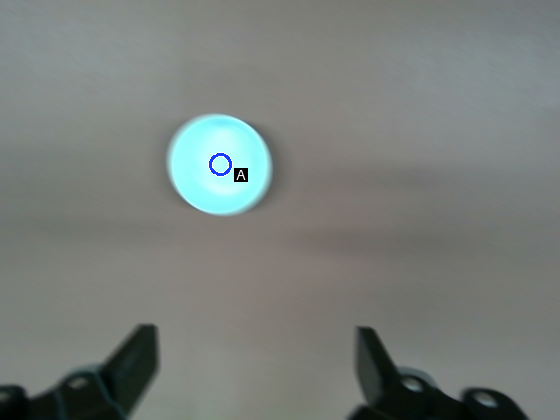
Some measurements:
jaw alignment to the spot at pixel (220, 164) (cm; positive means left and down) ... (7, -9)
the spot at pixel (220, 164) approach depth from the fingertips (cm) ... 29
